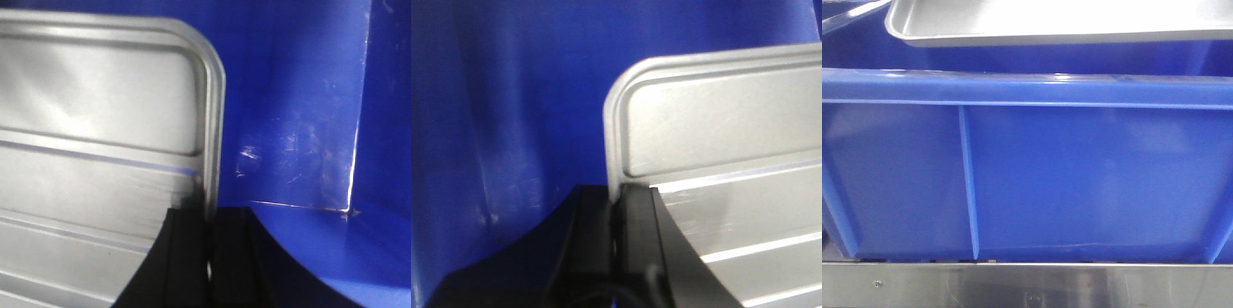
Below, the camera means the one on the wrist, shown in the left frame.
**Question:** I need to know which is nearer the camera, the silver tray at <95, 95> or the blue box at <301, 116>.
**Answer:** the silver tray

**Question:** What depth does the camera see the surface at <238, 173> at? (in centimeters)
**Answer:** 32.0 cm

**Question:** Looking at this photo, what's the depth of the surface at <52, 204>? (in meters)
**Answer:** 0.137 m

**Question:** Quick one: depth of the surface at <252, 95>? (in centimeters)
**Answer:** 32.2 cm

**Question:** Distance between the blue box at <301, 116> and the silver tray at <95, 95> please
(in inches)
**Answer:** 9.4 in

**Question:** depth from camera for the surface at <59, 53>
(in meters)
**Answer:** 0.117 m

